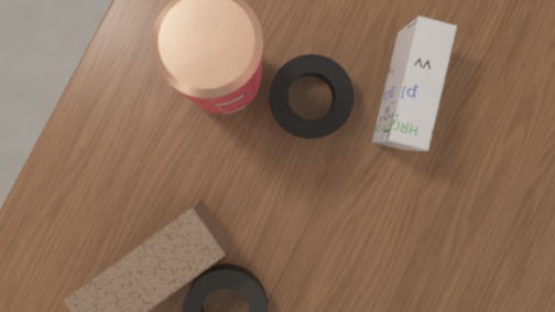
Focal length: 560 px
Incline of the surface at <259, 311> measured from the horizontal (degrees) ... 0
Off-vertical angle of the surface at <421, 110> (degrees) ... 90
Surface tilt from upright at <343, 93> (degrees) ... 90
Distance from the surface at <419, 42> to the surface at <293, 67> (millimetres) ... 82
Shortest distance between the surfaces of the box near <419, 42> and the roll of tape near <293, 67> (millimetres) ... 21
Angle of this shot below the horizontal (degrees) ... 88
